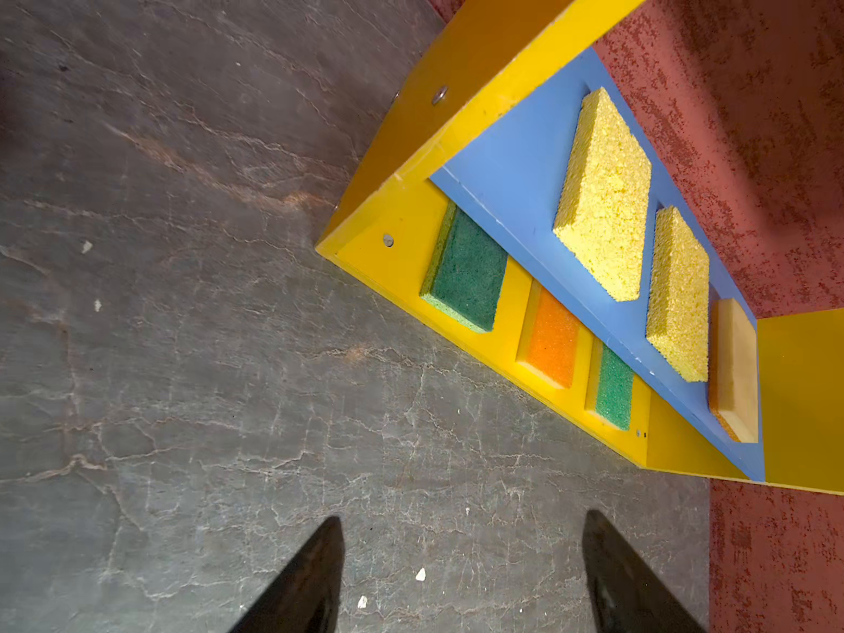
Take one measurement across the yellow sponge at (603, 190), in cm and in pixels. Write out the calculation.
True span: about 12.2 cm
Opposite edges: (595, 277), (612, 103)
Span in the image = sqrt((612 - 595)^2 + (277 - 103)^2) = 175 px
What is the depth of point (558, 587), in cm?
38.2
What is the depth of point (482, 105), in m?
0.136
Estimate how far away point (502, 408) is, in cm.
36.8
